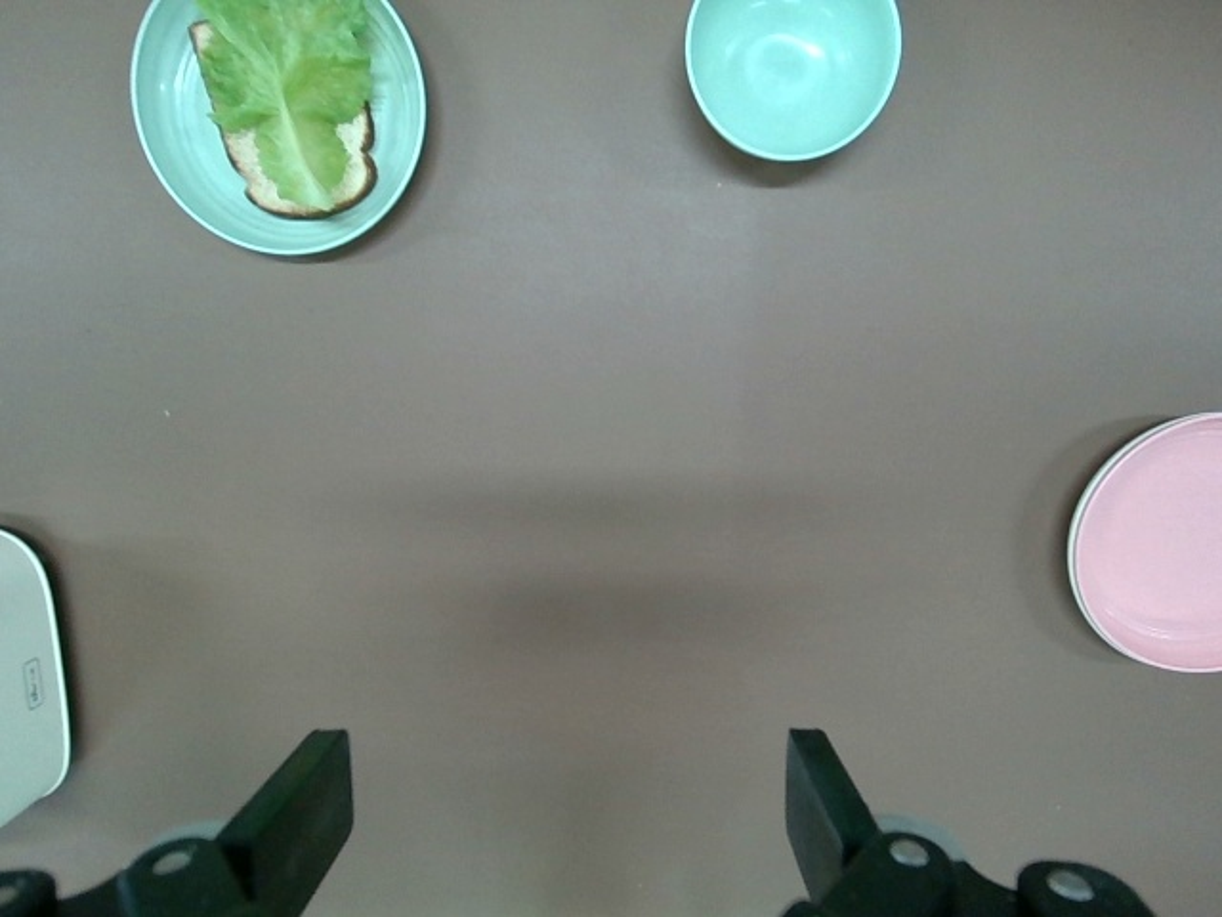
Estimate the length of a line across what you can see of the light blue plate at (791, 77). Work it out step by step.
Real size ≈ 13.1 cm
Opposite edges: (690, 80), (894, 80)
Size in pixels = 894 − 690 = 204 px
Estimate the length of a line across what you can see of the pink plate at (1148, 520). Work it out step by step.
Real size ≈ 17.6 cm
Opposite edges: (1145, 434), (1145, 661)
Size in pixels = 661 − 434 = 227 px
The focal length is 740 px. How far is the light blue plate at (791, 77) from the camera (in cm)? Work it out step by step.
Distance from the camera = focal length × real size ÷ size in pixels = 740 × 13.1 ÷ 204 = 47.5 cm
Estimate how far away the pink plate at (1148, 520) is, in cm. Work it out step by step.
Distance from the camera = focal length × real size ÷ size in pixels = 740 × 17.6 ÷ 227 = 57.4 cm
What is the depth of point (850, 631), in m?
0.583
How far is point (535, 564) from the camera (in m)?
0.577
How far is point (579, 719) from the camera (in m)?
0.600
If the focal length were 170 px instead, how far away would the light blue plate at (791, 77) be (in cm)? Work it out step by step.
Distance from the camera = focal length × real size ÷ size in pixels = 170 × 13.1 ÷ 204 = 10.9 cm
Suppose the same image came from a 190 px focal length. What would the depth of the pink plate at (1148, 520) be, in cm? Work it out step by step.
Distance from the camera = focal length × real size ÷ size in pixels = 190 × 17.6 ÷ 227 = 14.7 cm
